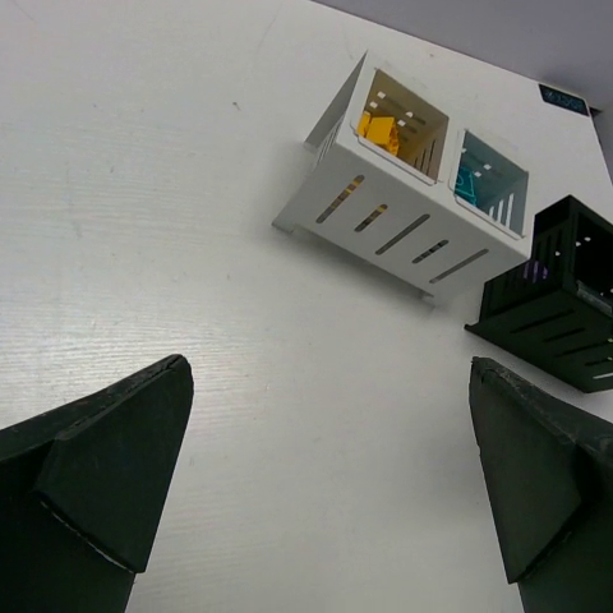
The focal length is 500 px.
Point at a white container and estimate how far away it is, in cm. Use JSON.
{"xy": [388, 207], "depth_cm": 40.1}
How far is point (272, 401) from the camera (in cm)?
41.0
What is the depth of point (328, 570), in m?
0.391
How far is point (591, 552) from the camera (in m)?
0.075
